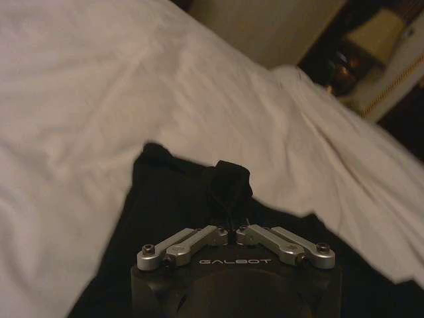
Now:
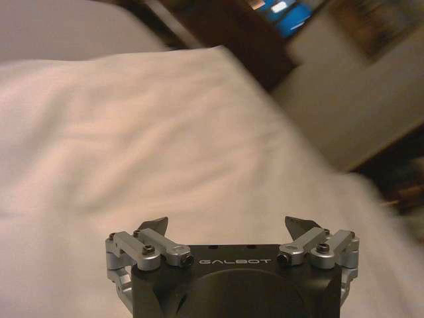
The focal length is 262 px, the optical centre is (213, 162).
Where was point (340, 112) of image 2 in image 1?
[266, 15]
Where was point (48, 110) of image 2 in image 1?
out of view
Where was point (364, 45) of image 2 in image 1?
out of view
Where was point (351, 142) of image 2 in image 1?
[284, 43]
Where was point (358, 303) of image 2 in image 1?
[300, 162]
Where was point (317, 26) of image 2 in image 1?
out of view
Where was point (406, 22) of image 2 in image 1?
out of view
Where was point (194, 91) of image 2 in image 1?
out of view
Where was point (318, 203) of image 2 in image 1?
[247, 88]
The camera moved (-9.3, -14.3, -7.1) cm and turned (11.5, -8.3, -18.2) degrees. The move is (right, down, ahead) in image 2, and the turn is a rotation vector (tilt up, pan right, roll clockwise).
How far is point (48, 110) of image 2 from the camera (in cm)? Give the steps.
Match in image 1: out of view, so can't triangulate
Depth by eye ≈ 33.8 cm
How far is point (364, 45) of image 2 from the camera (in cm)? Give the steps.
Match in image 1: out of view, so can't triangulate
Depth by eye ≈ 280.4 cm
